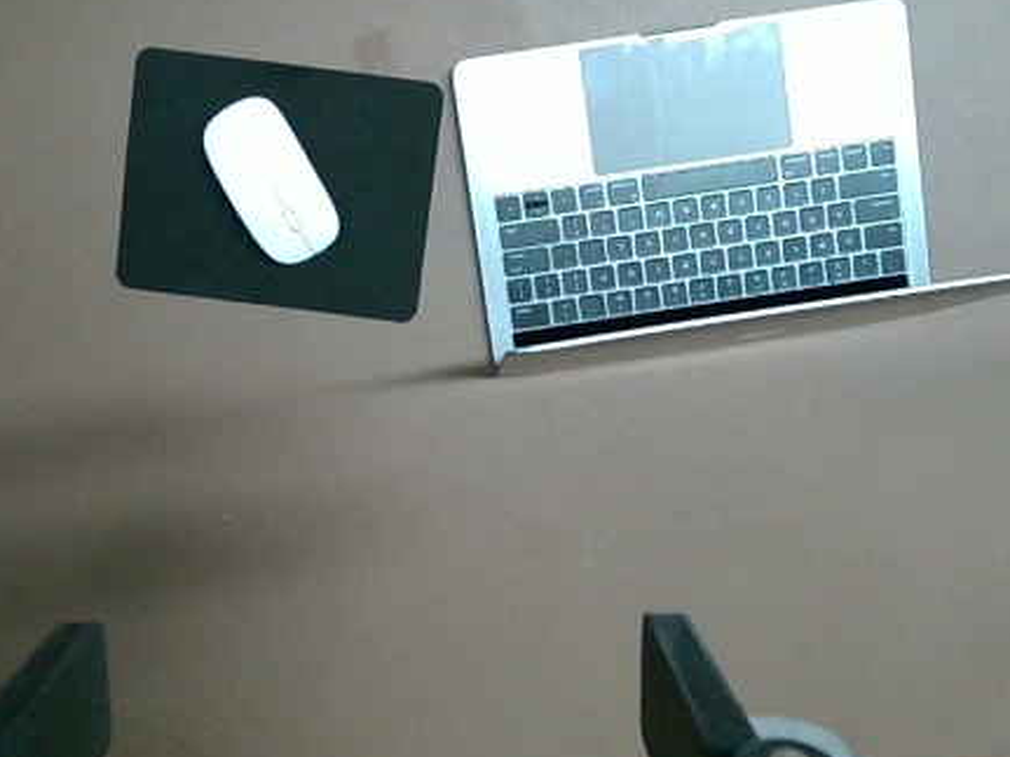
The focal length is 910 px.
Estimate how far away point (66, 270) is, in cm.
61.8
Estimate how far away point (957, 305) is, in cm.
62.3
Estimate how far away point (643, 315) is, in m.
0.618
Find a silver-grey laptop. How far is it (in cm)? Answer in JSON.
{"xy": [680, 186], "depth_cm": 60.8}
